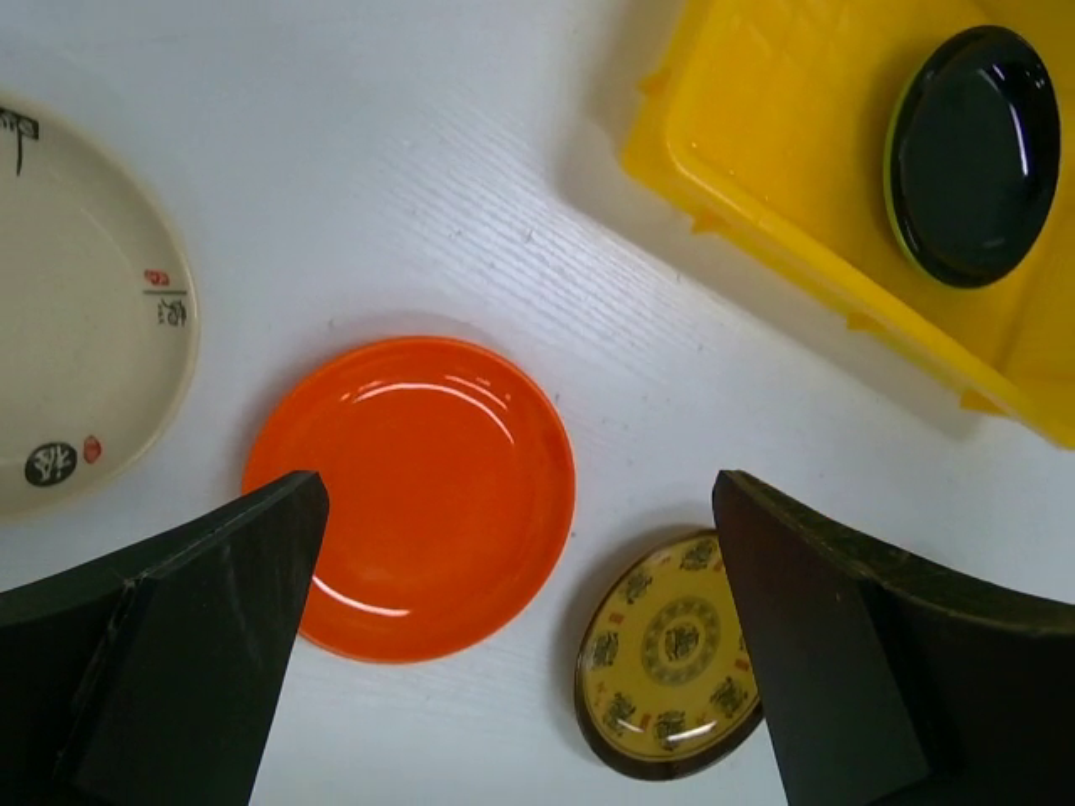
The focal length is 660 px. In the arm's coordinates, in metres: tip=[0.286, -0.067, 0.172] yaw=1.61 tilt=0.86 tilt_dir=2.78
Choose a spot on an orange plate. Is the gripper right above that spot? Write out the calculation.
Orange plate: at (412, 496)
Spot straight below the gripper: (385, 412)
Error right in the picture ≈ 0.011 m
Error up in the picture ≈ -0.039 m
Picture right, in the arm's axes = (cos(yaw), sin(yaw)) = (cos(1.61), sin(1.61)) = (-0.039, 0.999)
Picture up, in the arm's axes = (-sin(yaw), cos(yaw)) = (-0.999, -0.039)
Move = error right × picture right + error up × picture up = 0.011 × (-0.039, 0.999) + (-0.039) × (-0.999, -0.039) = (0.039, 0.013) m
Target = tip + move = (0.286, -0.067) + (0.039, 0.013) = (0.325, -0.054) m
Distance to move = √(0.039² + 0.013²) = 0.041 m
Lined up (within 0.02 m)? 0.041 ≥ 0.02, so no
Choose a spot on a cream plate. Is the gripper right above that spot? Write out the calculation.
Cream plate: at (76, 319)
Spot straight below the gripper: (385, 412)
Error right in the picture ≈ -0.112 m
Error up in the picture ≈ 0.041 m
Picture right, in the arm's axes = (cos(yaw), sin(yaw)) = (cos(1.61), sin(1.61)) = (-0.039, 0.999)
Picture up, in the arm's axes = (-sin(yaw), cos(yaw)) = (-0.999, -0.039)
Move = error right × picture right + error up × picture up = -0.112 × (-0.039, 0.999) + 0.041 × (-0.999, -0.039) = (-0.037, -0.113) m
Target = tip + move = (0.286, -0.067) + (-0.037, -0.113) = (0.249, -0.180) m
Distance to move = √((-0.037)² + (-0.113)²) = 0.119 m
Lined up (within 0.02 m)? 0.119 ≥ 0.02, so no
